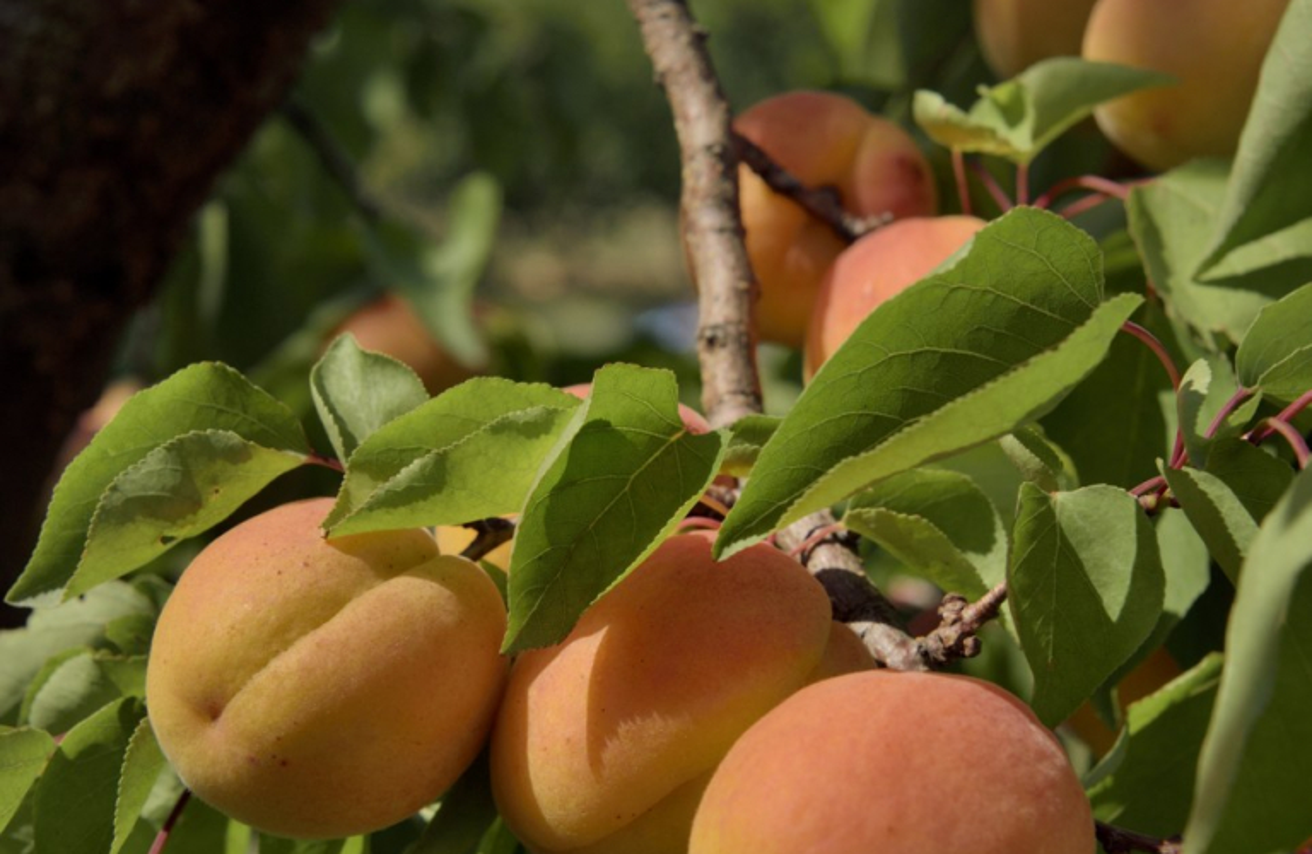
Order the apricot @ (323, 673) and the orange apricot @ (820, 163) by distance to the camera: which is closest? apricot
How far away from the viewer does the thin twig @ (807, 195) sit (inches)? Leave out the unit. 17
Depth estimate for the green leaf @ (938, 369), please. I need it in inches. Leave out the unit. 11
Could you tell me the width of the orange apricot @ (820, 163) (inches)? Leave out the unit. 2
What is the distance between the thin twig @ (807, 195) and the green leaf @ (938, 369), measured point to point (inches)? Leave out the unit. 6
Looking at the picture, what's the actual width of the apricot @ (323, 673) (inches)? Leave out the unit. 2
